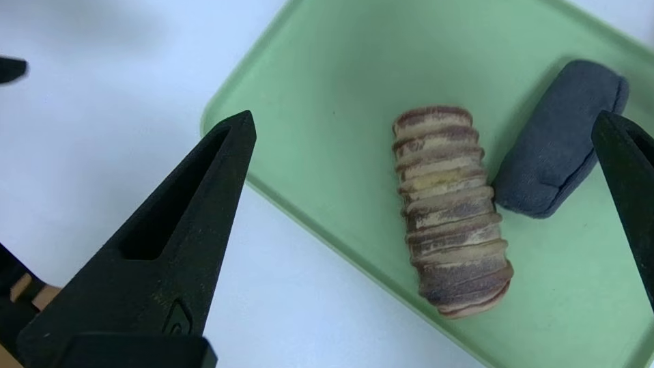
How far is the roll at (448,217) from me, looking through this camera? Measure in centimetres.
30 centimetres
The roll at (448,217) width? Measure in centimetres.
6 centimetres
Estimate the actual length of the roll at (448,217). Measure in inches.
6 inches
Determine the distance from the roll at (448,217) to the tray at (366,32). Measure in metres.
0.17 metres
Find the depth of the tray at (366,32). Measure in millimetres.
378 millimetres
